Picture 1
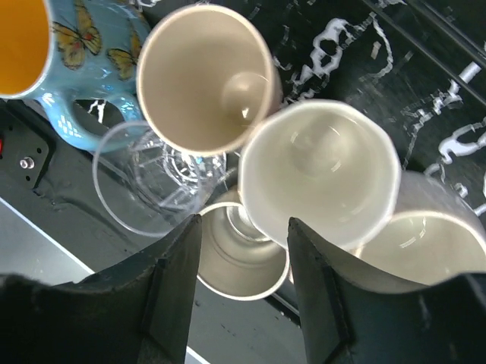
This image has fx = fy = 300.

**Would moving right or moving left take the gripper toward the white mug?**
right

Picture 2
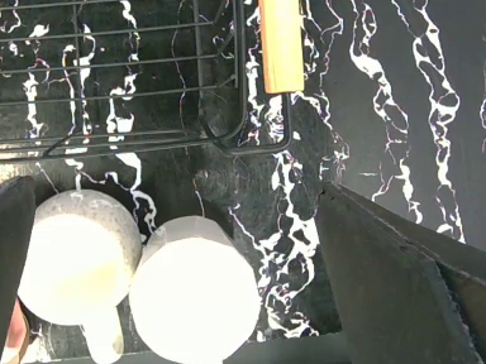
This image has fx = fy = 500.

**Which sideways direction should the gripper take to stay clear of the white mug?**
right

